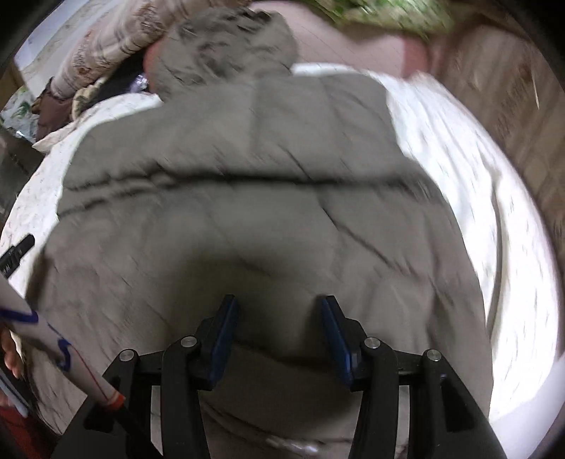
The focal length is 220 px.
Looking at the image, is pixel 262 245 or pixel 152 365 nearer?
pixel 152 365

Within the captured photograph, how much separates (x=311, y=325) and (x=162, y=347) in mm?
97

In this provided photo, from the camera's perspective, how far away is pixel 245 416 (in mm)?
95

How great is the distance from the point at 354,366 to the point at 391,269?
79mm

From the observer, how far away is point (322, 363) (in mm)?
108

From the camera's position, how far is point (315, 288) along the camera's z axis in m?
0.13

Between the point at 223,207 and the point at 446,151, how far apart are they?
312 mm

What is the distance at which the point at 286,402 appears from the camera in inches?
3.86

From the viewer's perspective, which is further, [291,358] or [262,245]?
[262,245]

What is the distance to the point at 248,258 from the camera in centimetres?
14.1

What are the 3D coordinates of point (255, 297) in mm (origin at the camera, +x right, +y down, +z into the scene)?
(-14, 33, 128)

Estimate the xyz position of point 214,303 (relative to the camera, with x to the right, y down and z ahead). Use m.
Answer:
(-0.040, 0.037, 0.129)

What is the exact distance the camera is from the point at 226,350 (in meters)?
0.09

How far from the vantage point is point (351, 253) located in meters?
0.14

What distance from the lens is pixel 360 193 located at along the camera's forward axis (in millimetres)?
156

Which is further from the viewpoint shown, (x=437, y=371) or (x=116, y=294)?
(x=116, y=294)

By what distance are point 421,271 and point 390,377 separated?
0.300 ft

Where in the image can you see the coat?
(247, 170)
